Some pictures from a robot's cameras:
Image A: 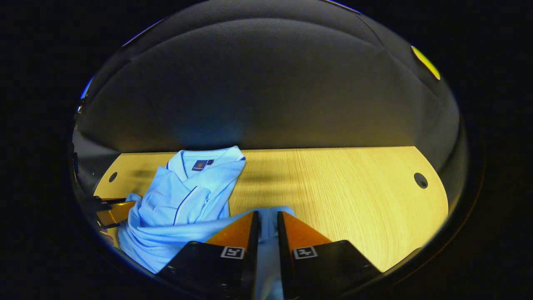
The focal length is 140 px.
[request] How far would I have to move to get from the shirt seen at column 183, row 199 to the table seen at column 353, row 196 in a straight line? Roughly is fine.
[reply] 25 cm
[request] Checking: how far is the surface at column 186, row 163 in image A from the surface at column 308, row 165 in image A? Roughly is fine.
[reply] 23 cm
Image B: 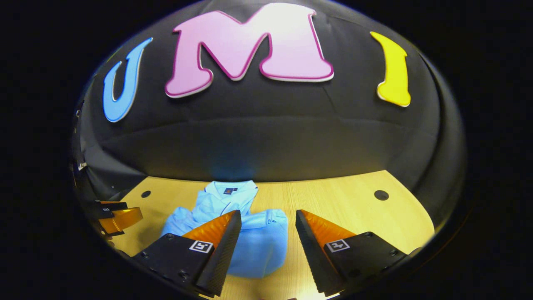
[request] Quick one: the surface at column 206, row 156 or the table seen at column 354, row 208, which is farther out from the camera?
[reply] The surface at column 206, row 156
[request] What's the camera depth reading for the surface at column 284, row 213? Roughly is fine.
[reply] 30 cm
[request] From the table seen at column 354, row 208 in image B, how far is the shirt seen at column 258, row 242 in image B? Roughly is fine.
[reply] 26 cm
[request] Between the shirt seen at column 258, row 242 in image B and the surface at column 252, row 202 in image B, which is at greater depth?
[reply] The surface at column 252, row 202 in image B
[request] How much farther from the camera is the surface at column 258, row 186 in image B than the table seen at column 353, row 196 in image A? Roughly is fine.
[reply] 26 cm
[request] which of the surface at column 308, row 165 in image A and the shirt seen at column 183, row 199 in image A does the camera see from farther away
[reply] The surface at column 308, row 165 in image A
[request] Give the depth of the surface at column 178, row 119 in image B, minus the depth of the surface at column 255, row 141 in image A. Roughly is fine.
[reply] 4 cm
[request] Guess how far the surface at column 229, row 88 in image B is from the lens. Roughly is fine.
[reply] 24 cm
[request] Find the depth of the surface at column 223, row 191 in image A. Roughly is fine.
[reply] 18 cm
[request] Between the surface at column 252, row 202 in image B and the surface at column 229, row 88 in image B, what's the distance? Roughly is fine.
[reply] 33 cm
